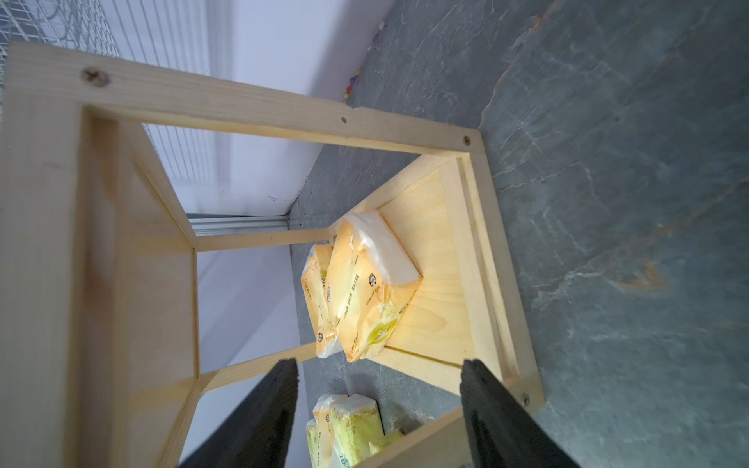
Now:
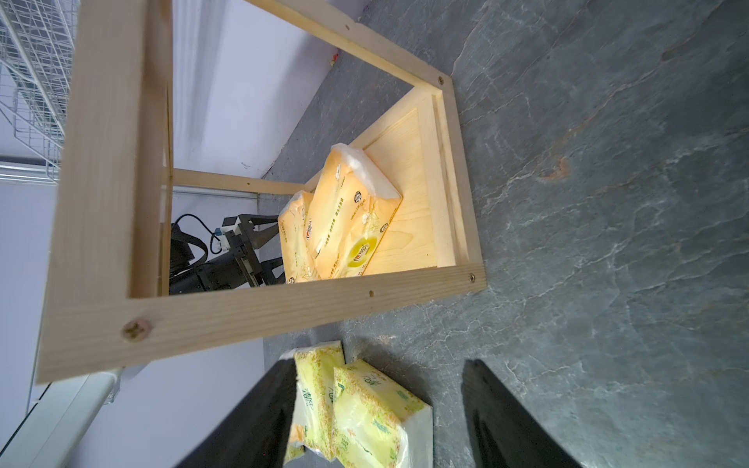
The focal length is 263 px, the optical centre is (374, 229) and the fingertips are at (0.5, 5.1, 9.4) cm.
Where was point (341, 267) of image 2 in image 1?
[361, 347]
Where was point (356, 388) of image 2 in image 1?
out of view
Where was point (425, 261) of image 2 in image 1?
[463, 356]
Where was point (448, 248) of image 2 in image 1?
[491, 354]
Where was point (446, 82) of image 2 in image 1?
[473, 140]
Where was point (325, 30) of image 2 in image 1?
[315, 134]
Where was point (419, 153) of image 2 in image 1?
[445, 225]
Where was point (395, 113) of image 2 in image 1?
[415, 172]
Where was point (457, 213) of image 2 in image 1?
[499, 310]
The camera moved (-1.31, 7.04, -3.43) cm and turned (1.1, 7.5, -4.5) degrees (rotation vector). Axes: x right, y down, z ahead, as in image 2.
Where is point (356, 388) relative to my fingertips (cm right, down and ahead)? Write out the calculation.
Same point in image 1: out of view, so can't triangulate
Depth by eye ≈ 28.2 cm
Right of the camera ≈ -2.0 cm
Down from the camera ≈ 16.0 cm
From the fingertips = (right, down, depth) - fingertips = (-2.0, 16.0, 28.2) - (0.5, 5.1, 9.4) = (-2.5, 10.9, 18.8) cm
Between the fingers? no
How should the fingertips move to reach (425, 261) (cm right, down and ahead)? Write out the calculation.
Same point in image 1: (463, 356)
Lens distortion: small
Without the rotation = (463, 356) rotated by (-1.1, -7.5, 4.5) degrees = (417, 363)
Shift in y = 363 - 261 = 102 px
Pixels from centre = 363 - 229 = 134 px
Depth = (focal length * move down - pixels from centre * move ahead) / shift = (263 * 7.04 - 134 * (-3.43)) / 102 = (1851.52 - (-459.62)) / 102 = 2311.14 / 102 = 22.7 cm
Right of the camera ≈ 4.4 cm
Down from the camera ≈ 2.6 cm
From the fingertips = (right, down, depth) - fingertips = (4.4, 2.6, 22.7) - (0.5, 5.1, 9.4) = (3.9, -2.5, 13.3) cm
Between the fingers? no
